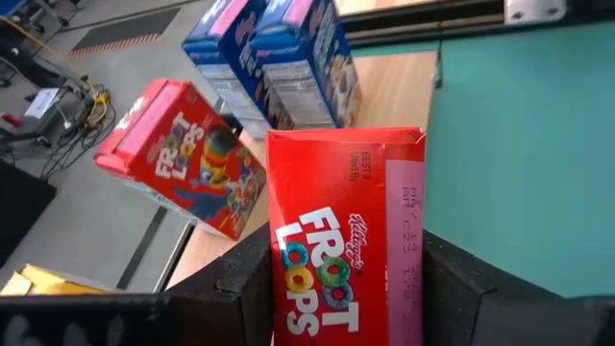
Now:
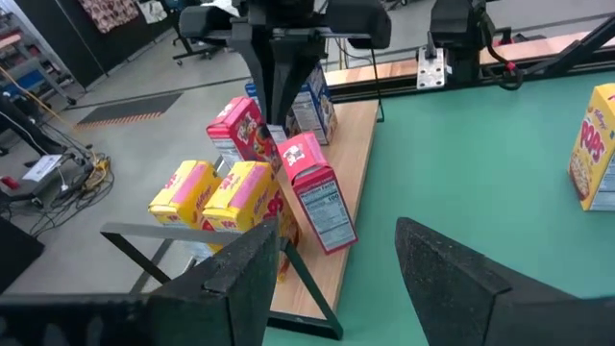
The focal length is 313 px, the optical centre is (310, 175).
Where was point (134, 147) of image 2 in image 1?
[132, 77]
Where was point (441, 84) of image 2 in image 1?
[557, 13]
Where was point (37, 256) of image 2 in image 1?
[51, 199]
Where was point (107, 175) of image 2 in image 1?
[108, 110]
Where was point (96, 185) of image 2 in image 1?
[98, 122]
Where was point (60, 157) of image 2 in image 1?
[57, 90]
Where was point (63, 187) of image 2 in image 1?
[66, 125]
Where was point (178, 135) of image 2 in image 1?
[178, 62]
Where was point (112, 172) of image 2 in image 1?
[113, 107]
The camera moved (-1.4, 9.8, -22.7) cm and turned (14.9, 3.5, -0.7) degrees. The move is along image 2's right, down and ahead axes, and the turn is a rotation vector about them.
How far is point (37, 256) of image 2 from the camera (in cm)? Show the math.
Match in image 1: (51, 199)
Lens distortion: small
With the camera's turn undone = (51, 199) rotated by (-14.9, -3.5, 0.7) degrees = (0, 285)
Shift in x = 0 - 37 = -37 px
Pixels from centre = 0 - 310 = -310 px
Depth = (focal length * move right - pixels from centre * move ahead) / shift = (313 * (-1.4) - (-310) * (-22.7)) / (-37) = (-438.2 - 7037) / (-37) = -7475.2 / (-37) = 202.0 cm
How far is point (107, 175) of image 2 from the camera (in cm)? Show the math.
Match in image 1: (108, 110)
Lens distortion: small
With the camera's turn undone = (108, 110) rotated by (-14.9, -3.5, 0.7) degrees = (85, 189)
Shift in x = 85 - 107 = -22 px
Pixels from centre = 85 - 310 = -225 px
Depth = (focal length * move right - pixels from centre * move ahead) / shift = (313 * (-1.4) - (-225) * (-22.7)) / (-22) = (-438.2 - 5107.5) / (-22) = -5545.7 / (-22) = 252.1 cm
